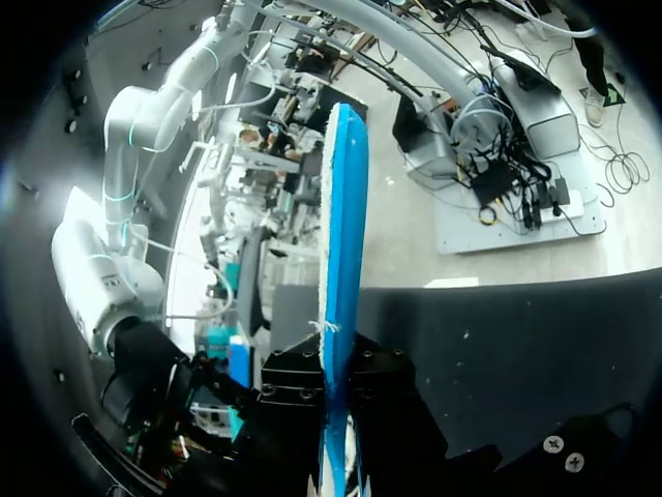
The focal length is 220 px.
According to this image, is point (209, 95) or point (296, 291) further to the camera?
point (209, 95)

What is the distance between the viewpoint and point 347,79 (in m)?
2.645

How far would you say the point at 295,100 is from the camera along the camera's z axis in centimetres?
176.2

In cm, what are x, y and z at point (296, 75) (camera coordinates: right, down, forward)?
(-82.7, -362.6, 326.4)

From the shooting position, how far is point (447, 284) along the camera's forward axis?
926mm

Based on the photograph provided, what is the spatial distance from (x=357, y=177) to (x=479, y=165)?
0.951m

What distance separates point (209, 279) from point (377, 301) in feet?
17.286

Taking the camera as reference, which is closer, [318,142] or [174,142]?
[318,142]

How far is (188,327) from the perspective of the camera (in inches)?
154.74

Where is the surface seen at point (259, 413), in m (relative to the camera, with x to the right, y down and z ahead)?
(-0.027, 0.055, 0.057)

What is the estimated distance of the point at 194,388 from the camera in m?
0.124

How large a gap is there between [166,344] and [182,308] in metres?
5.351

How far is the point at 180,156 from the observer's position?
12.835ft

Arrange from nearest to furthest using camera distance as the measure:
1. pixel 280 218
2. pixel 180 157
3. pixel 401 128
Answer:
pixel 401 128 < pixel 280 218 < pixel 180 157

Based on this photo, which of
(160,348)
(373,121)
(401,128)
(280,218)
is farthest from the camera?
(280,218)

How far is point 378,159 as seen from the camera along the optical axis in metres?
1.617

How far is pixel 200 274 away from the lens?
4403mm

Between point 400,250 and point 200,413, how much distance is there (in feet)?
14.151

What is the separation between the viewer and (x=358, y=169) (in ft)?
0.217

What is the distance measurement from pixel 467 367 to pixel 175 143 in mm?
5735

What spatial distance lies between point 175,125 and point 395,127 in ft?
2.396

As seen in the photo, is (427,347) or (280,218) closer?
(427,347)

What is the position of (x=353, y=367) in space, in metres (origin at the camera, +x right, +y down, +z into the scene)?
(0.007, 0.046, 0.081)
